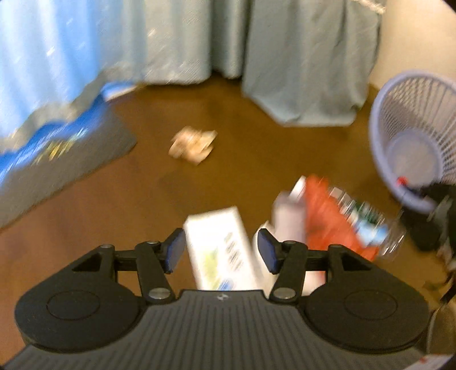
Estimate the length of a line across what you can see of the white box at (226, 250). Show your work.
True span: about 8.0 cm
Endpoints: (189, 258), (250, 246)
Span in pixels = sqrt((250 - 189)^2 + (258 - 246)^2) = 62 px
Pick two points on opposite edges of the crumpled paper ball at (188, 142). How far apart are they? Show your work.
True span: about 7.8 cm
Endpoints: (172, 138), (212, 149)
Span in pixels = sqrt((212 - 172)^2 + (149 - 138)^2) = 41 px
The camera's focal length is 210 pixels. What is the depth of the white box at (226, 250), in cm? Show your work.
Distance from the camera = focal length * true span / span in pixels = 210 * 8.0 / 62 = 27.1 cm
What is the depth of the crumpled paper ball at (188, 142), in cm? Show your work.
Distance from the camera = focal length * true span / span in pixels = 210 * 7.8 / 41 = 40.0 cm
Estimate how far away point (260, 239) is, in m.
0.122
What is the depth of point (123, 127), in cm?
45.6
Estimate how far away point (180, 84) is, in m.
0.615
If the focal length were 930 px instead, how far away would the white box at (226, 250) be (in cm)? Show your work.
Distance from the camera = focal length * true span / span in pixels = 930 * 8.0 / 62 = 120.0 cm
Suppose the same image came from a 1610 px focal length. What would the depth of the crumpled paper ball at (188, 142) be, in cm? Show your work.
Distance from the camera = focal length * true span / span in pixels = 1610 * 7.8 / 41 = 306.3 cm
